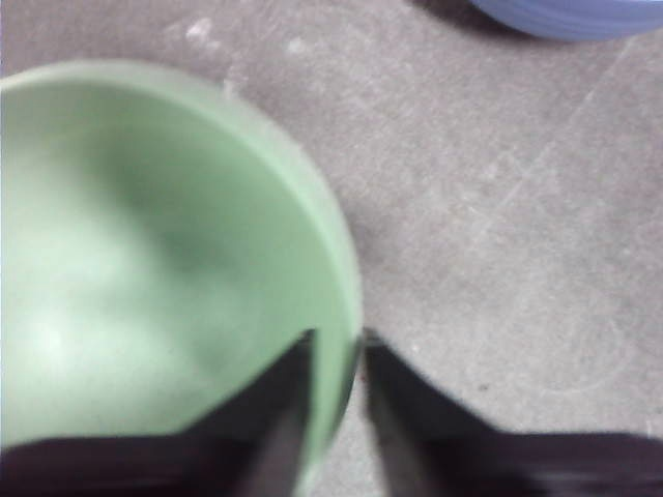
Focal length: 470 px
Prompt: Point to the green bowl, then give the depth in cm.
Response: (x=136, y=259), 18.9cm

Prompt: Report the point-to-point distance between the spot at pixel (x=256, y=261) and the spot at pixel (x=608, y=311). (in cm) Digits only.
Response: 14.9

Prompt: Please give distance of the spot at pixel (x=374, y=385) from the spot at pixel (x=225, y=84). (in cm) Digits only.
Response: 16.6

